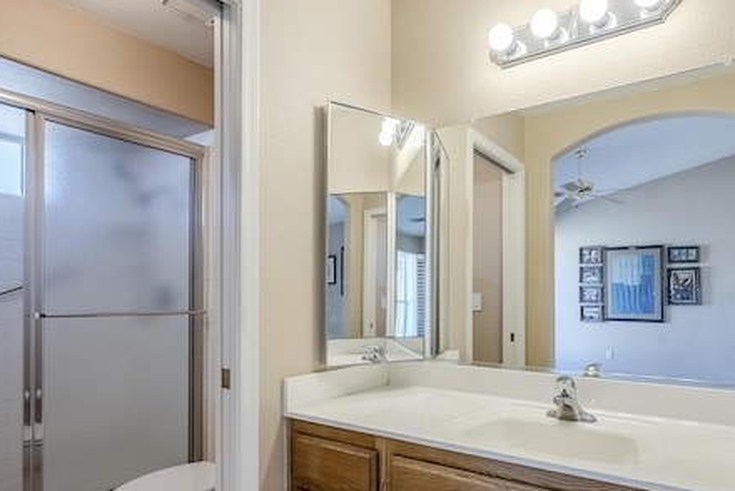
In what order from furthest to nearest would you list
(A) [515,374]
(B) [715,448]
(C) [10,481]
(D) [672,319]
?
1. (C) [10,481]
2. (A) [515,374]
3. (D) [672,319]
4. (B) [715,448]

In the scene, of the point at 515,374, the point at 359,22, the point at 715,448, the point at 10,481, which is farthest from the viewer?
the point at 10,481

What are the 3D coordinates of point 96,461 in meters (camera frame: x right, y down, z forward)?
(-1.37, 1.12, 2.41)

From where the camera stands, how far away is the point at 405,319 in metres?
1.82

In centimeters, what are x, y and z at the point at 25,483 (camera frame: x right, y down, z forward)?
(-155, 110, 219)

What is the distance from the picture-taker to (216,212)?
1.50 meters

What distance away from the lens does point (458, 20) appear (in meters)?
1.86

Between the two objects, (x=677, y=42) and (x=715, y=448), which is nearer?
(x=715, y=448)

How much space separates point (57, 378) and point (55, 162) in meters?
1.05

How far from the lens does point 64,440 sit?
2346mm

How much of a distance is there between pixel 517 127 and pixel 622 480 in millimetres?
1232

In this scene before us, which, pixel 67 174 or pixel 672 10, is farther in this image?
pixel 67 174

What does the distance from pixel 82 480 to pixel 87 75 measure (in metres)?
1.93

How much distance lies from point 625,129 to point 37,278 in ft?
8.49

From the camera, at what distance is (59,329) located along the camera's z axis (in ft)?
7.81

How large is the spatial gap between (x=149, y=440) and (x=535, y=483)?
235cm

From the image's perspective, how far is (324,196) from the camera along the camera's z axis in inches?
66.9

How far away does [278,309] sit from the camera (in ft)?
4.99

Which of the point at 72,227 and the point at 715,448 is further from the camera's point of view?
the point at 72,227

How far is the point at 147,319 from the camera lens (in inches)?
106

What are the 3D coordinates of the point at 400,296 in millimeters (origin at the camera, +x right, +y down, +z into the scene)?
(141, 211, 1826)

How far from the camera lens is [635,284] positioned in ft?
4.45

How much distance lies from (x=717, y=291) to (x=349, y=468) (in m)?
1.19
